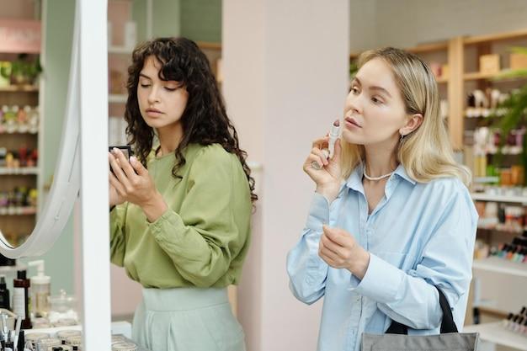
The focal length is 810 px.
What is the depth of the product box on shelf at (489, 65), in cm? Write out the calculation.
Edges: (479, 64), (500, 64)
Actual size ≈ 22.2 cm
Size in the image = 500 - 479 = 21 px
Distance = focal length · actual size / size in the image = 810 · 22.2 / 21 = 856.3 cm
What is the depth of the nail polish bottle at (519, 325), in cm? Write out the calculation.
Edges: (523, 317), (523, 332)
Actual size ≈ 9.6 cm
Size in the image = 332 - 317 = 15 px
Distance = focal length · actual size / size in the image = 810 · 9.6 / 15 = 518.4 cm
